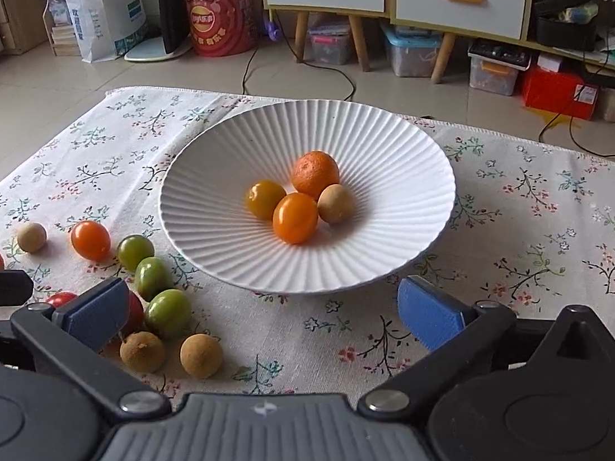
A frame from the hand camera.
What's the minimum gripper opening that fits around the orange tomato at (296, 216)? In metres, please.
0.031 m.
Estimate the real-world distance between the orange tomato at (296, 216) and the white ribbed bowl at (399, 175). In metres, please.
0.090 m.
